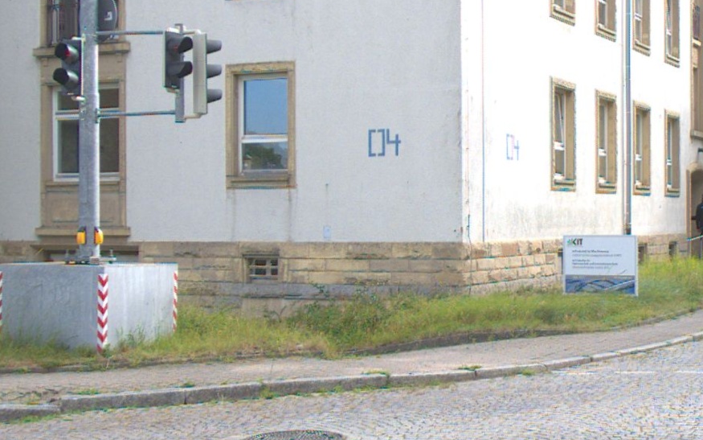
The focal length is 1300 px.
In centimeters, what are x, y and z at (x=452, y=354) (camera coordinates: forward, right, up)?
(1615, 126, -159)

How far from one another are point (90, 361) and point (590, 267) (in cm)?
1020

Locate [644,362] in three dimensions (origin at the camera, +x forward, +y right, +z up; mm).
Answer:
(14642, 3355, -1563)

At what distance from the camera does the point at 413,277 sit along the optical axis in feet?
76.8

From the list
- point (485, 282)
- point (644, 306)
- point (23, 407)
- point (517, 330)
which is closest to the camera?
point (23, 407)

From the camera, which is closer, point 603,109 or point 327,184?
point 327,184

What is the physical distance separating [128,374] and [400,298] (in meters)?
7.41

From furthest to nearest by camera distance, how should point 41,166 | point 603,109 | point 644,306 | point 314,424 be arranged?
1. point 603,109
2. point 41,166
3. point 644,306
4. point 314,424

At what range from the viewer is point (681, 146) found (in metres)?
35.9

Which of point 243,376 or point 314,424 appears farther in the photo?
point 243,376

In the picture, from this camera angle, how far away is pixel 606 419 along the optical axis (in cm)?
1009

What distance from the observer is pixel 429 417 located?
10756mm

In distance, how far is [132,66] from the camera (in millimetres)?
26398

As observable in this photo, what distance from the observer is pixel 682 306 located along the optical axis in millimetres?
21574

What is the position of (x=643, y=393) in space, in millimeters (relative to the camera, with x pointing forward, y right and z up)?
(11619, 2654, -1508)

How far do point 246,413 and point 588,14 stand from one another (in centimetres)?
1939

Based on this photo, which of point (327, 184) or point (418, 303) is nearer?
point (418, 303)

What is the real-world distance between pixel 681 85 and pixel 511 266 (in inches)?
535

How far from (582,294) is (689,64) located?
55.7 feet

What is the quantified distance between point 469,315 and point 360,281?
4.36 m

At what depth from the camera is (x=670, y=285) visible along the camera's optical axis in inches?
913

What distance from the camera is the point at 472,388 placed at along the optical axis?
512 inches

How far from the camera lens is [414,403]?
11.9m
